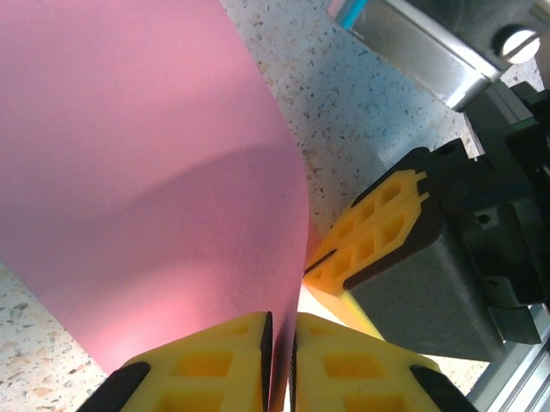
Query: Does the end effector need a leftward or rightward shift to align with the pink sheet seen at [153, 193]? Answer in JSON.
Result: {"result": "left"}
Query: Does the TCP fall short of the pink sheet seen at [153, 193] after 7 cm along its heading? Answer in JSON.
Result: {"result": false}
